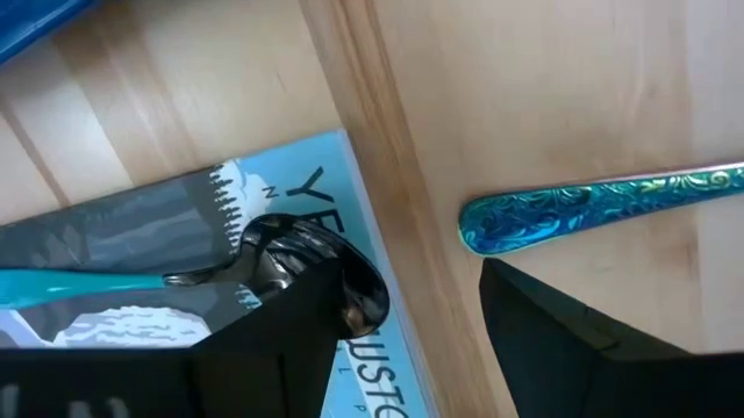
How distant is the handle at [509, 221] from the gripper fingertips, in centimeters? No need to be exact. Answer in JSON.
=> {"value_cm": 3}
